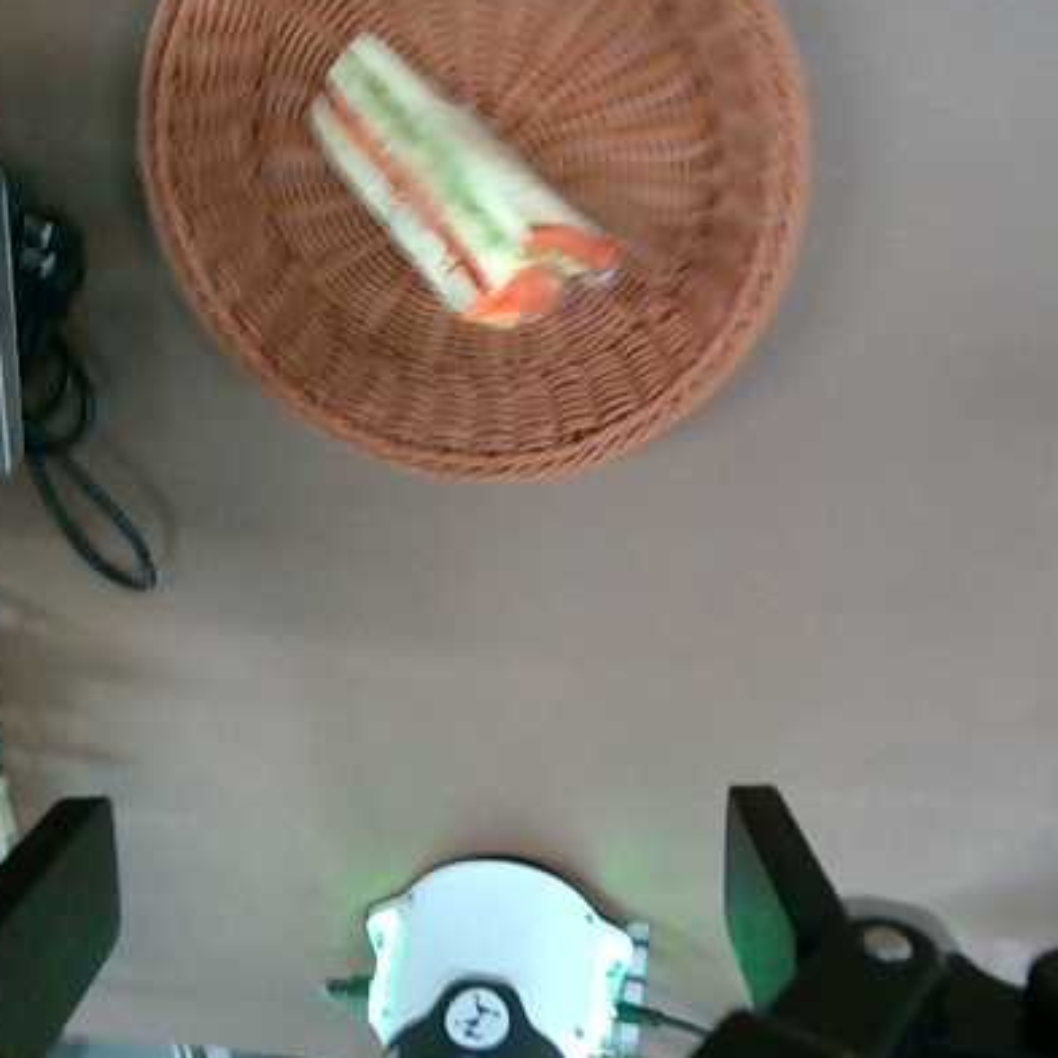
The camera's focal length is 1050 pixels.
Which way, up or down in the image, would the sandwich have to slide to end up at the basket @ (642,36)?
=> Up.
Direction check: does moving the sandwich to the basket @ (642,36) mean going left or right in the image?
=> Right.
Is the width of the sandwich smaller than 14cm?
=> Yes.
